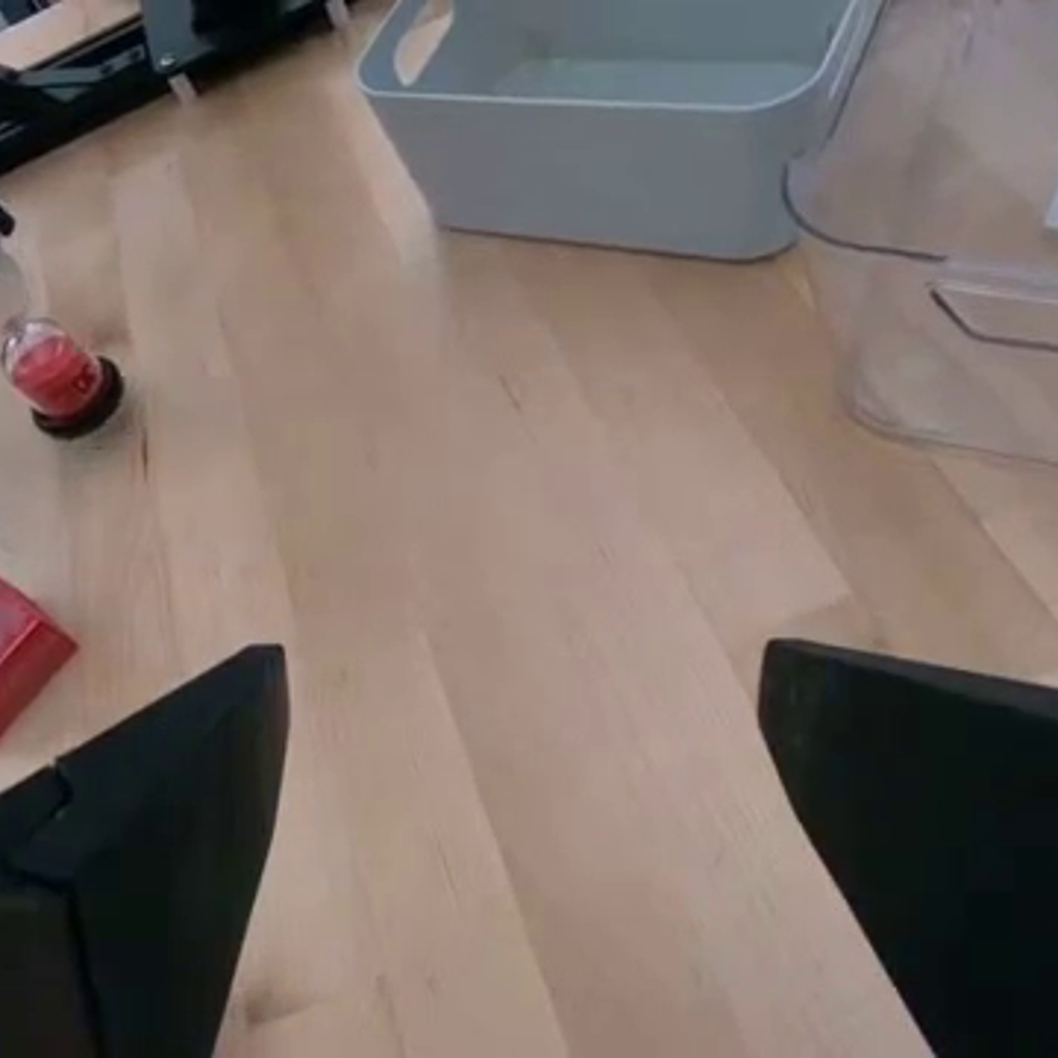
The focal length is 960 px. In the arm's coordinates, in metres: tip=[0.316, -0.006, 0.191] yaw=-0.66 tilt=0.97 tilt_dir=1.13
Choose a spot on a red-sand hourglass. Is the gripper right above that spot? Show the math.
Red-sand hourglass: pixel (54, 374)
Going straight down, the gripper lands at: (703, 964)
Offset right in the picture ≈ -0.241 m
Offset up in the picture ≈ 0.244 m
Picture right, in the arm's axes = (cos(yaw), sin(yaw)) = (cos(-0.66), sin(-0.66)) = (0.790, -0.613)
Picture up, in the arm's axes = (-sin(yaw), cos(yaw)) = (0.613, 0.790)
Move = offset right × picture right + offset up × picture up = -0.241 × (0.790, -0.613) + 0.244 × (0.613, 0.790) = (-0.041, 0.340) m
New position = tip + move = (0.316, -0.006) + (-0.041, 0.340) = (0.275, 0.334) m
Length of the move = √((-0.041)² + 0.340²) = 0.342 m
Lined up (within 0.02 m)? 0.342 ≥ 0.02, so no
